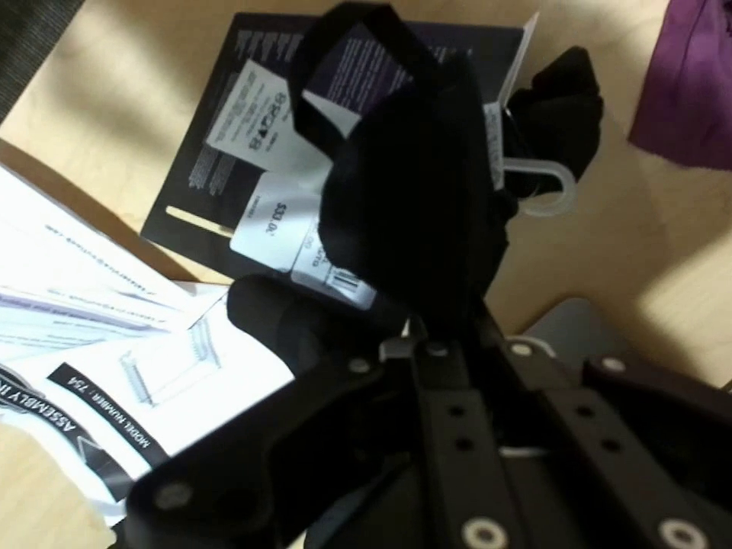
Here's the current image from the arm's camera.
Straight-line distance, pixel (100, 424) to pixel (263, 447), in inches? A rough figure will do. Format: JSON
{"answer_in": 16}
